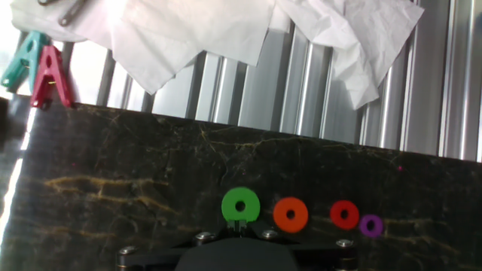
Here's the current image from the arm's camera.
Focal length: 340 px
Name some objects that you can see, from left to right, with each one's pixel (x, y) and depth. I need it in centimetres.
- teal clothespin: [28, 55]; 29.7 cm
- red clothespin: [50, 66]; 29.8 cm
- white tissue paper: [152, 59]; 31.5 cm
- white tissue paper: [237, 30]; 32.4 cm
- orange ring: [294, 225]; 30.1 cm
- red ring: [352, 219]; 30.6 cm
- white tissue paper: [366, 37]; 33.1 cm
- purple ring: [378, 229]; 30.6 cm

